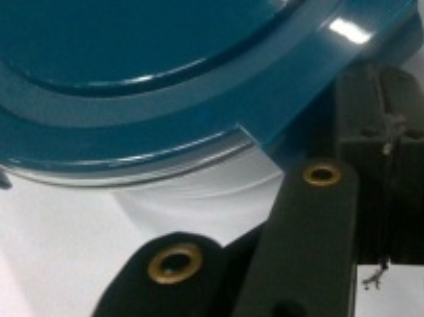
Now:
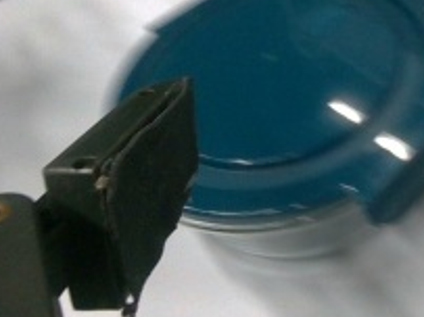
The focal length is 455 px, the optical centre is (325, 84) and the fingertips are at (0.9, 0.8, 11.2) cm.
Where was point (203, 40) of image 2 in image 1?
out of view
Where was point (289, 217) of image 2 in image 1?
[170, 165]
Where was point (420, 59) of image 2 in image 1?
out of view
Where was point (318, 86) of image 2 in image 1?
out of view
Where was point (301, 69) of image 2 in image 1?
out of view
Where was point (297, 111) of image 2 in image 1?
[191, 3]
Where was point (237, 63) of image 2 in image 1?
out of view
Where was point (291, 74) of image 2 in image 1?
out of view
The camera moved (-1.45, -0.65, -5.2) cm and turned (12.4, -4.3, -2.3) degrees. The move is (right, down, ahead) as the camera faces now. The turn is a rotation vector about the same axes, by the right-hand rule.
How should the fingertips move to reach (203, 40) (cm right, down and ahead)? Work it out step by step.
In image 1: out of view, so can't triangulate
Depth ~ 21.2 cm
Right of the camera = (x - centre x) * depth / focal length = (203 - 325) * 21.2 / 455 = -5.7 cm
Down from the camera = (y - centre y) * depth / focal length = (40 - 84) * 21.2 / 455 = -2.1 cm
Offset = (right, down, depth) - fingertips = (-5.7, -2.1, 21.2) - (0.9, 0.8, 11.2) = (-6.6, -2.9, 10.0) cm
If I closed now, would that point be between the fingertips? no
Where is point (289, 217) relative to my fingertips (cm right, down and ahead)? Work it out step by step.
In image 1: (170, 165)
Lens distortion: small
Corrected for the turn = (170, 165) rotated by (-12.4, 4.3, 2.3) degrees = (194, 263)
Parallax in x = 194 - 289 = -95 px
Pixels from centre = 194 - 325 = -131 px
Depth = (focal length * move right - pixels from centre * move ahead) / parallax = (455 * (-1.45) - (-131) * (-5.2)) / (-95) = (-659.75 - 681.2) / (-95) = -1340.95 / (-95) = 14.1 cm
Right of the camera = (x - centre x) * depth / focal length = (289 - 325) * 14.1 / 455 = -1.1 cm
Down from the camera = (y - centre y) * depth / focal length = (217 - 84) * 14.1 / 455 = 4.1 cm
Offset = (right, down, depth) - fingertips = (-1.1, 4.1, 14.1) - (0.9, 0.8, 11.2) = (-2.0, 3.3, 2.9) cm
If I closed now, would that point be between the fingertips? no
